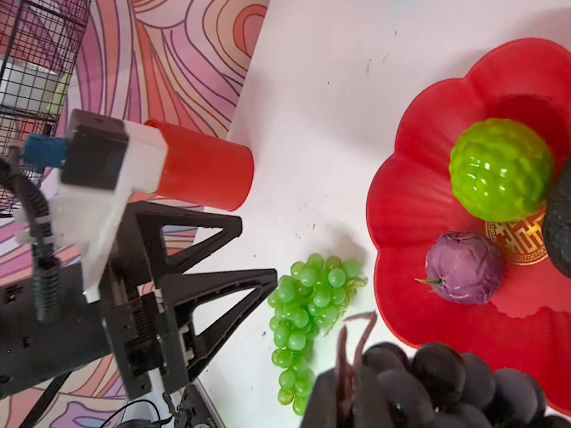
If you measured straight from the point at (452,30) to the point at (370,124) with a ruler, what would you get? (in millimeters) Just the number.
135
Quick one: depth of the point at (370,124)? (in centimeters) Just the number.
46.1
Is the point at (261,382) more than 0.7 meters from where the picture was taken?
Nope
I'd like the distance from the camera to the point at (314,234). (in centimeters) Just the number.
50.6
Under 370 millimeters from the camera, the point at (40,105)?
Nope
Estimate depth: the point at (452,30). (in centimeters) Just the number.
38.4
